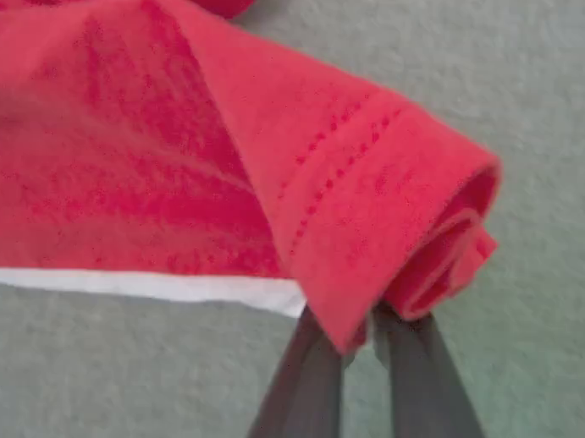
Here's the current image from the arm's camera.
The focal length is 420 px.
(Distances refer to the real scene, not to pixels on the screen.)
[request] Measure how far the point at (365, 6) and the point at (85, 322) are from each other.
[reply] Roughly 4.5 in.
[request] Can you tell how far the point at (85, 322) is from the camera?
[reply] Roughly 4.8 in.
[request] If you measured straight from the point at (227, 371) to the point at (216, 372) with a ruler, what would you get?
[reply] Roughly 0.1 in.
[request] Where along the depth axis is the point at (227, 371), counting from the camera?
[reply] Roughly 4.6 in.
